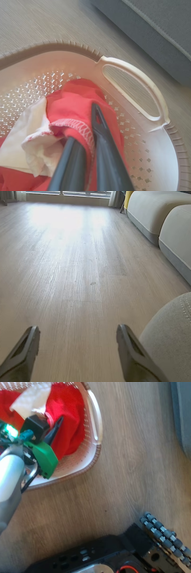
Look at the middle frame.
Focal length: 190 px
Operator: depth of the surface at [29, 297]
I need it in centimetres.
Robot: ~84.9 centimetres.
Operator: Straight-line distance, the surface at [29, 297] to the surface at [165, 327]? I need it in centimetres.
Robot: ~68.5 centimetres.
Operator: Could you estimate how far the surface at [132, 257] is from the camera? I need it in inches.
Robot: ~54.3 inches.
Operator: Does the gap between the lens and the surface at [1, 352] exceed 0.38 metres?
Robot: Yep.
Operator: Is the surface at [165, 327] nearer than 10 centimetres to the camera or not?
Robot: Nope.
